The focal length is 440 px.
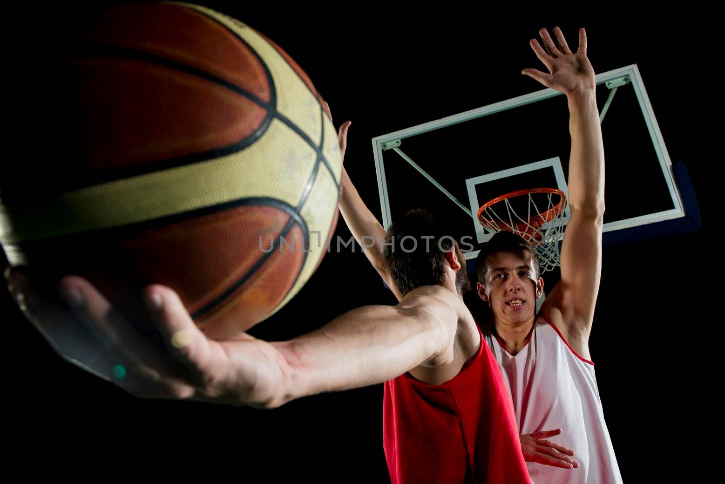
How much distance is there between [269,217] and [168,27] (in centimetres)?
32

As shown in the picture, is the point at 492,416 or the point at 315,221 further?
the point at 492,416

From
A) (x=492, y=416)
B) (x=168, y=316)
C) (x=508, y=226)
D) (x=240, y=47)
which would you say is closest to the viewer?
(x=168, y=316)

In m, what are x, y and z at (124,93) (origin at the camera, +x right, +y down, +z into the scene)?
(-0.30, -0.19, 0.56)

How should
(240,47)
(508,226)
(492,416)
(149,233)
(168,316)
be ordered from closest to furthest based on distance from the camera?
(168,316)
(149,233)
(240,47)
(492,416)
(508,226)

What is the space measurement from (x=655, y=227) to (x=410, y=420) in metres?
1.91

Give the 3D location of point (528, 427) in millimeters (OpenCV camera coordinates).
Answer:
(672, 751, 1765)

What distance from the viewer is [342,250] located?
493 cm

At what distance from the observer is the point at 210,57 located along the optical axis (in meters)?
0.64

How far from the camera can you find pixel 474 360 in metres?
1.17

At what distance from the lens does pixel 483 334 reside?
2089 millimetres

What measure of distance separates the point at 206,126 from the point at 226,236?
0.15 meters

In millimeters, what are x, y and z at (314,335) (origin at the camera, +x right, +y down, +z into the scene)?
(-68, 133, 624)

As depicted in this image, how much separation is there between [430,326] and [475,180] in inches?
97.5

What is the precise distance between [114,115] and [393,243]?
920 mm

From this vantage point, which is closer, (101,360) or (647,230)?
(101,360)

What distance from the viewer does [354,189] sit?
209 centimetres

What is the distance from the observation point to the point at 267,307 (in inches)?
26.6

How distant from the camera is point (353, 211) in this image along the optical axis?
6.53 ft

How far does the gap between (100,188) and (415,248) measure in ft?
2.90

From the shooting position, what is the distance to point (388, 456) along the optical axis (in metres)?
1.53

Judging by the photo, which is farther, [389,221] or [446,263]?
[389,221]

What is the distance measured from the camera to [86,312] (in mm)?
469
